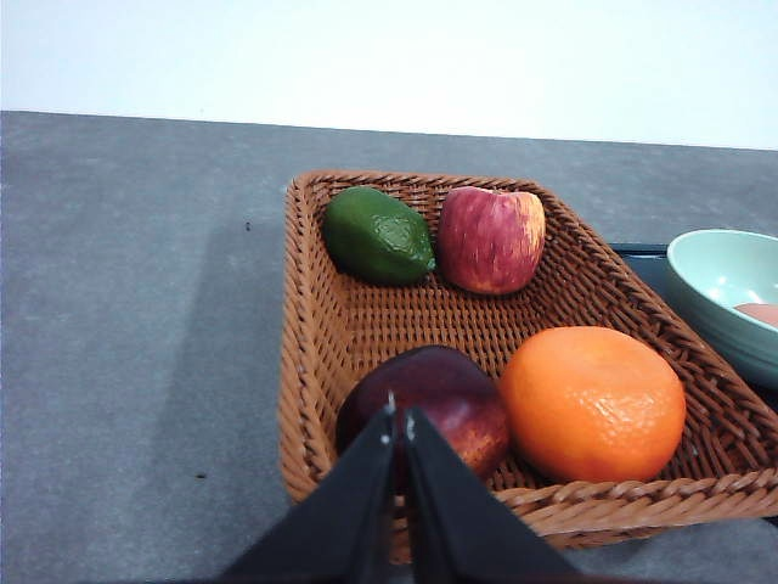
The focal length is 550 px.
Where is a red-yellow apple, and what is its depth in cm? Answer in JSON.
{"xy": [492, 239], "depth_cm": 33.8}
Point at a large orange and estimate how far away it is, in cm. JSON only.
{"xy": [595, 403], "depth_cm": 21.6}
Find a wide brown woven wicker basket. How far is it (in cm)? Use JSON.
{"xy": [305, 366], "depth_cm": 21.8}
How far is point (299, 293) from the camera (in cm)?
26.3
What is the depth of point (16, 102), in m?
0.63
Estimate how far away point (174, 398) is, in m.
0.29
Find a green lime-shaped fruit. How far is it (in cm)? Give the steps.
Location: (378, 235)
Opposite edges: (324, 212), (434, 267)
Size in the image = sqrt((434 - 324)^2 + (267 - 212)^2) = 123 px
Actual size ≈ 8.2 cm
Depth = focal length * actual size / size in the image = 550 * 8.2 / 123 = 36.7 cm
